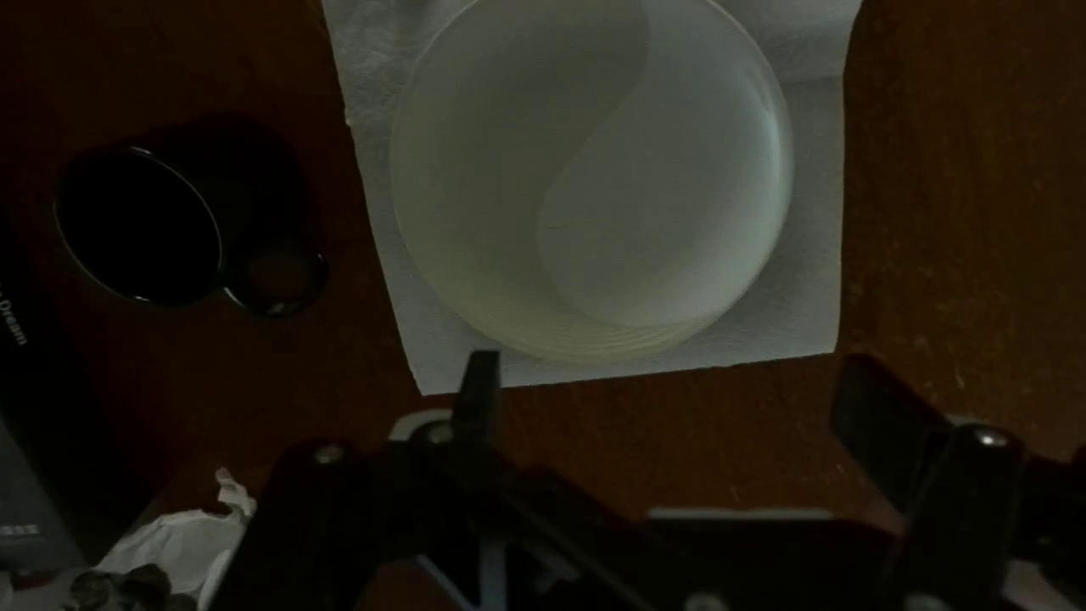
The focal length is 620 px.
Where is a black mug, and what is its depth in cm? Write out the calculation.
Location: (156, 209)
Opposite edges: (165, 129), (204, 296)
Span in the image = √((204 − 165)² + (296 − 129)²) = 171 px
Actual span ≈ 8.5 cm
Distance from the camera = focal length × actual span / span in the image = 620 × 8.5 / 171 = 30.8 cm
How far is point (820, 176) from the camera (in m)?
0.356
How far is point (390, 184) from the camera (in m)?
0.376
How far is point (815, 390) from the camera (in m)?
0.420
